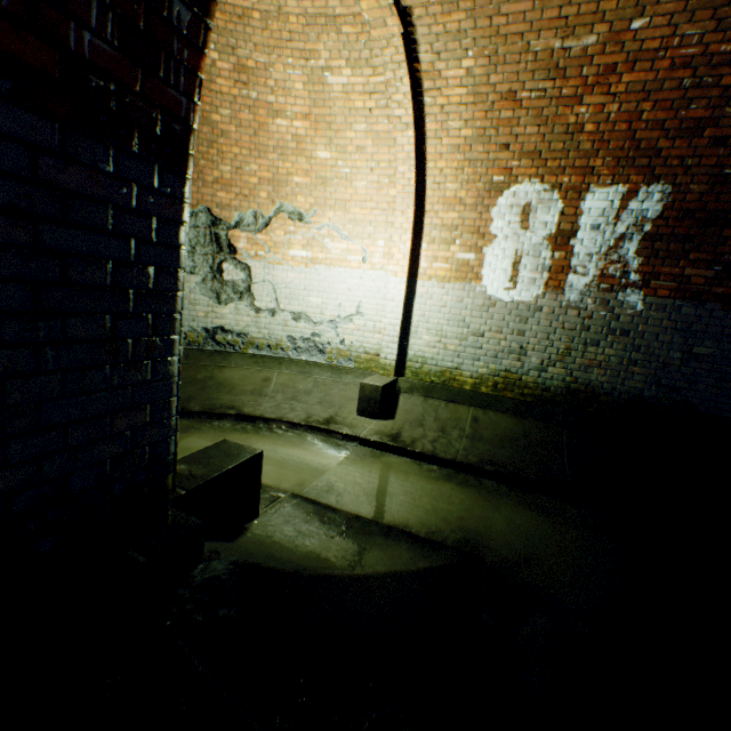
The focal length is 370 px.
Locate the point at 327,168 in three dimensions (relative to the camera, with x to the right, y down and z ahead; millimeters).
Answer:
(-581, -2990, 5547)

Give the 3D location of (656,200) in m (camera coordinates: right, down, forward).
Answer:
(3.50, -1.99, 4.40)

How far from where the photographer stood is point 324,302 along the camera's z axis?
245 inches

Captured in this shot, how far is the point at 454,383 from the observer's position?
5.74m

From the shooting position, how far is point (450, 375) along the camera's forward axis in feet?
18.9

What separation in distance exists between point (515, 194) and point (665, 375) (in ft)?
10.1

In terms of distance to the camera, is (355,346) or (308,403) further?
(355,346)

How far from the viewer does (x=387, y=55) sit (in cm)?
402

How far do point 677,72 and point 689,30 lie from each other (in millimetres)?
354

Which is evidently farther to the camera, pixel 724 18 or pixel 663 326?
pixel 663 326

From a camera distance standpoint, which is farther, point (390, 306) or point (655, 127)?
point (390, 306)

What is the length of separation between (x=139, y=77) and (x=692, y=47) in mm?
4871

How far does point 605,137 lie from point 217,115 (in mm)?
5017

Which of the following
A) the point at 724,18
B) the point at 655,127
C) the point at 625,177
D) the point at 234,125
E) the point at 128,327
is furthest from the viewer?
the point at 234,125

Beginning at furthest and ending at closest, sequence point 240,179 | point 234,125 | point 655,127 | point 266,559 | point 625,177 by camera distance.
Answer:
point 240,179
point 234,125
point 625,177
point 655,127
point 266,559

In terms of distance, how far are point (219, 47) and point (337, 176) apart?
6.60ft

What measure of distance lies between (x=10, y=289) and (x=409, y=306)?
203 inches

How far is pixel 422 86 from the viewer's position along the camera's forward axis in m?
4.44

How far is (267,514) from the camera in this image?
9.32 ft

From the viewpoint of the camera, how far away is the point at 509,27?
3.68m

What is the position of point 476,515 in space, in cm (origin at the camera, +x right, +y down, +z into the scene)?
(106, 143, 348)

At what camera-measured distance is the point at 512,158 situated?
15.4 feet

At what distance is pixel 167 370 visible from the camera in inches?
61.7
